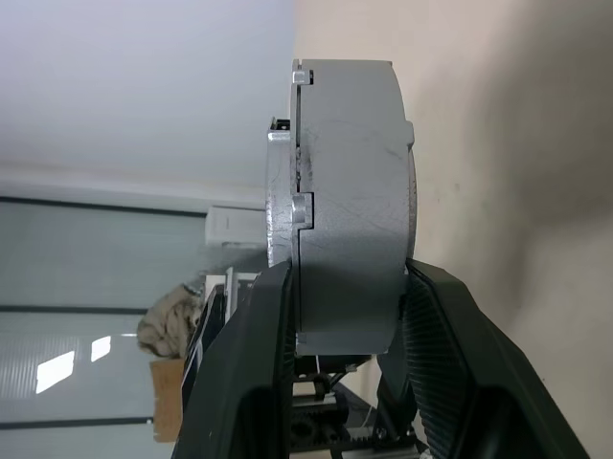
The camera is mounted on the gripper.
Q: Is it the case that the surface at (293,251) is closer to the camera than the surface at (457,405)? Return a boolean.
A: false
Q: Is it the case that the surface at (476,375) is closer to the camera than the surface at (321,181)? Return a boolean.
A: true
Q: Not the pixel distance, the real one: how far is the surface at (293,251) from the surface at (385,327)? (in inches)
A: 1.2 in
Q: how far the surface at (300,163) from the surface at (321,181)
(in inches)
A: 0.3 in
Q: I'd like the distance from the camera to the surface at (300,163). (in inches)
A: 3.6 in
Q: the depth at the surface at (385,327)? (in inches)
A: 3.7 in
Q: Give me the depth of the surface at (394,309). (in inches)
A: 3.6 in
